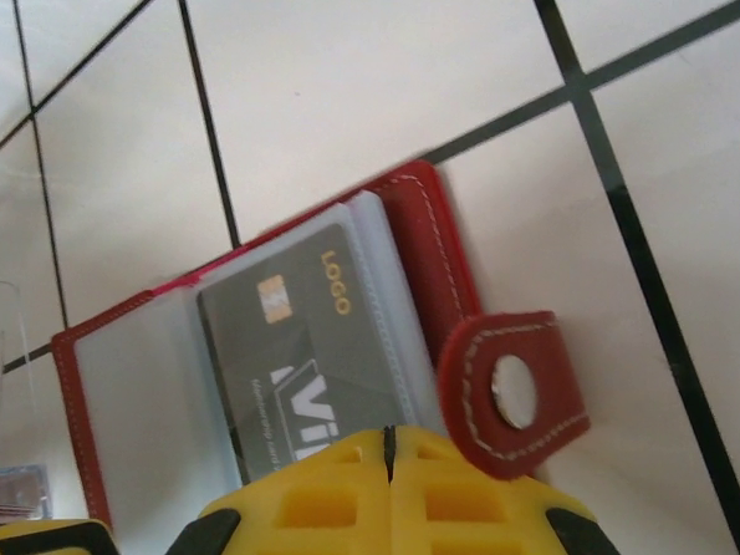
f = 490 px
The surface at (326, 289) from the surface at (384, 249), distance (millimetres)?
18 mm
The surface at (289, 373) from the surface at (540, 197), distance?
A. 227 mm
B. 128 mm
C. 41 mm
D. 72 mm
D. 72 mm
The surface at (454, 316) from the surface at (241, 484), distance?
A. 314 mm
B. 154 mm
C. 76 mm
C. 76 mm
